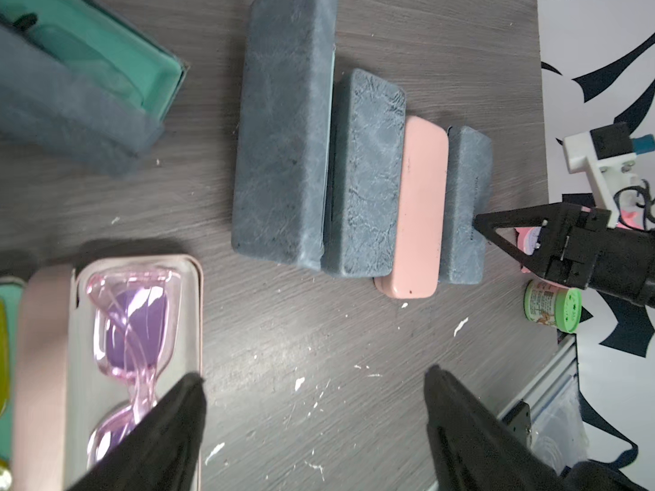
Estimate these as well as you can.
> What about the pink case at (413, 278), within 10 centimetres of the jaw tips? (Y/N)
N.
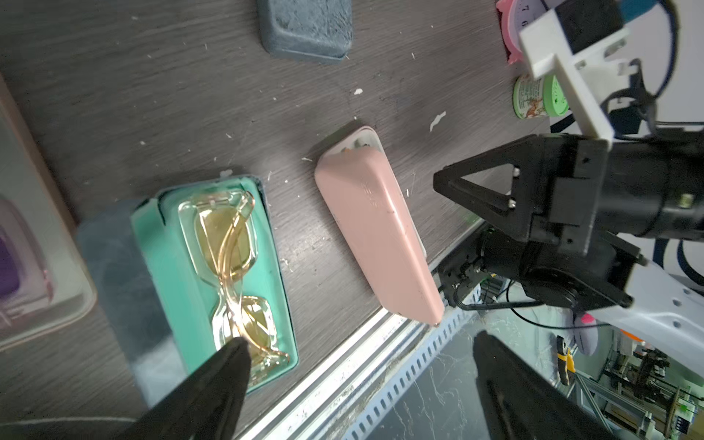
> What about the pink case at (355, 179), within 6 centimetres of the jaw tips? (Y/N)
N.
